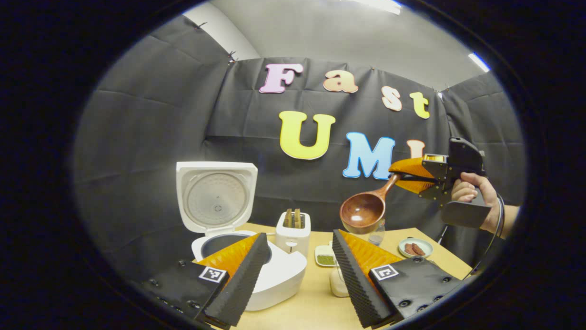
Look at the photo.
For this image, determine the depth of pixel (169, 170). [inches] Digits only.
26.2
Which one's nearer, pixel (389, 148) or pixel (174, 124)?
pixel (174, 124)
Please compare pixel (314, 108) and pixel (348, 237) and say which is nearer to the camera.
pixel (348, 237)
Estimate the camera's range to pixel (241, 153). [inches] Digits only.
37.2
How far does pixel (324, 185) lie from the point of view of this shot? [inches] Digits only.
36.6
